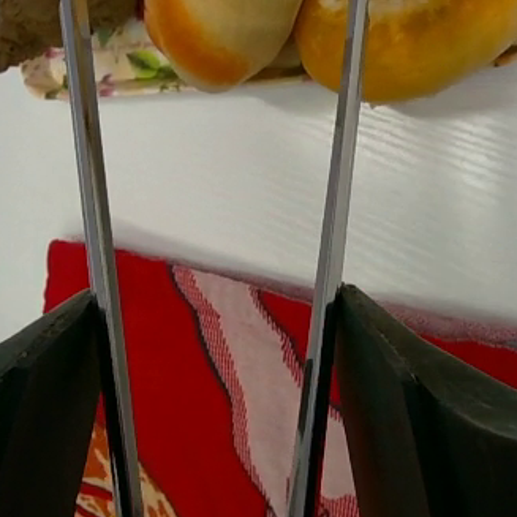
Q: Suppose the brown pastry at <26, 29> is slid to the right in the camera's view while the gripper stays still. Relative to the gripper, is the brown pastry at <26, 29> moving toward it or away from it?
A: toward it
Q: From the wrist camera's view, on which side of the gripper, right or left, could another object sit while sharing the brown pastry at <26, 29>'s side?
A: left
